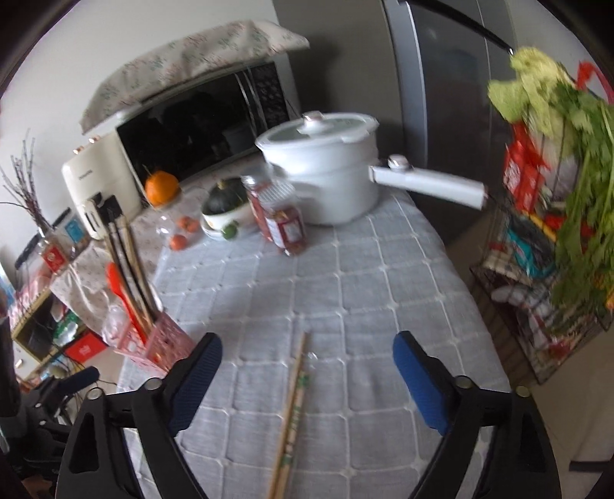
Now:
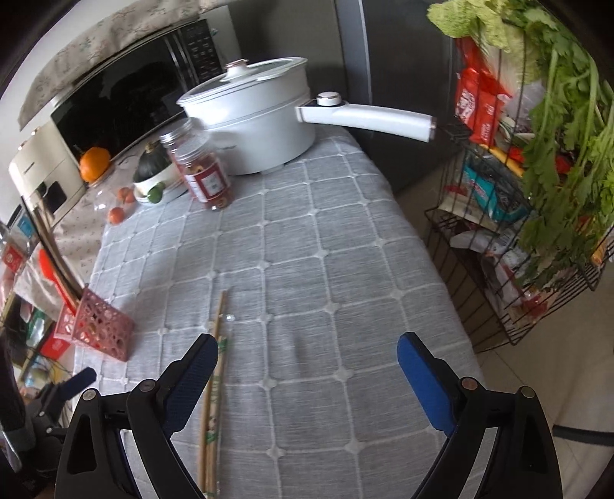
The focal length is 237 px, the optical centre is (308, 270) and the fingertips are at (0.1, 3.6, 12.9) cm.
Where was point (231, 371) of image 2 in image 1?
[311, 403]
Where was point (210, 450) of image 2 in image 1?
[284, 472]
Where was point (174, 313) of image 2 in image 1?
[250, 346]
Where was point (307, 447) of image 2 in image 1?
[377, 466]
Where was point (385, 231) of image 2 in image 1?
[444, 287]
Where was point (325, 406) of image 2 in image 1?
[396, 431]
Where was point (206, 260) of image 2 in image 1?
[283, 301]
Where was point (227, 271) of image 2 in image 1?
[306, 314]
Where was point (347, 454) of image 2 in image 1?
[411, 471]
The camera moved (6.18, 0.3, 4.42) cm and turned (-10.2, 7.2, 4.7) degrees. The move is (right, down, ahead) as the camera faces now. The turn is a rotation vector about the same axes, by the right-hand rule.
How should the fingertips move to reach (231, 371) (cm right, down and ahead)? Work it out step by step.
In image 1: (311, 403)
Lens distortion: too large to triangulate
Depth by eye ≈ 21.8 cm
Right of the camera ≈ -8.0 cm
Down from the camera ≈ 10.4 cm
From the fingertips = (right, down, depth) − fingertips = (-8.0, 10.4, 21.8) − (0.1, 3.6, 12.9) = (-8.1, 6.8, 8.9) cm
Would closing now pinch that exact spot? no
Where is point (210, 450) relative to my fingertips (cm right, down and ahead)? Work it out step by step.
In image 1: (284, 472)
Lens distortion: too large to triangulate
Depth by eye ≈ 16.9 cm
Right of the camera ≈ -9.8 cm
Down from the camera ≈ 17.9 cm
From the fingertips = (right, down, depth) − fingertips = (-9.8, 17.9, 16.9) − (0.1, 3.6, 12.9) = (-9.9, 14.3, 4.0) cm
Would closing now pinch that exact spot? no
